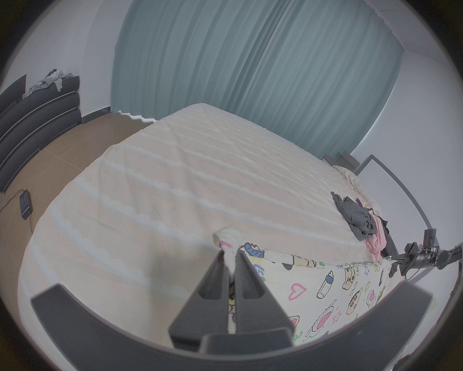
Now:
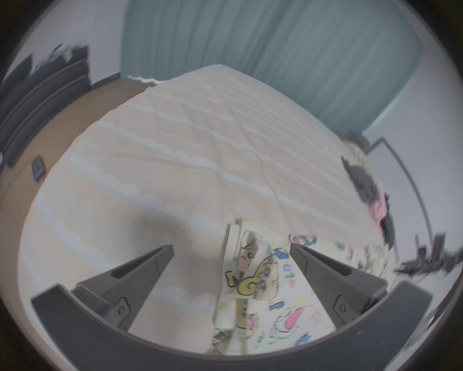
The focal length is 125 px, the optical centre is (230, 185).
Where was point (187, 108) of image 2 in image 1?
[136, 185]
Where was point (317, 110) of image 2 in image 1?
[304, 139]
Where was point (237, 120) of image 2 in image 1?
[196, 192]
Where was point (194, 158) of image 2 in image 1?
[131, 269]
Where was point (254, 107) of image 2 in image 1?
[225, 162]
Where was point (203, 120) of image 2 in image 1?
[149, 203]
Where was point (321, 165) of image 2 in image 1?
[307, 222]
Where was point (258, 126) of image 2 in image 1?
[224, 194]
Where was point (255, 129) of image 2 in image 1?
[217, 202]
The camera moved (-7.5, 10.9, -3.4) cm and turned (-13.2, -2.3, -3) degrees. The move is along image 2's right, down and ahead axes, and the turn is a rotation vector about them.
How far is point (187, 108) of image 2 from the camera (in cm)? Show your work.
Same point in image 1: (136, 185)
Lens distortion: too large to triangulate
Estimated depth ≈ 23.4 cm
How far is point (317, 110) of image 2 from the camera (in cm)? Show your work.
Same point in image 1: (304, 139)
Lens distortion: too large to triangulate
Estimated depth ≈ 116.8 cm
